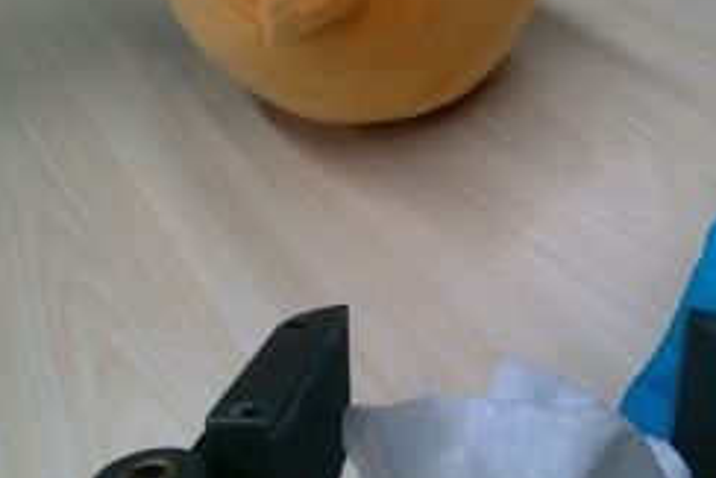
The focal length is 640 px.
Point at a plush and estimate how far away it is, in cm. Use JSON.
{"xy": [359, 33], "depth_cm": 19.4}
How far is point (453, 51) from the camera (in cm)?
21.0
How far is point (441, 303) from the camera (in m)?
0.193
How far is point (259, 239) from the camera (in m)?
0.223
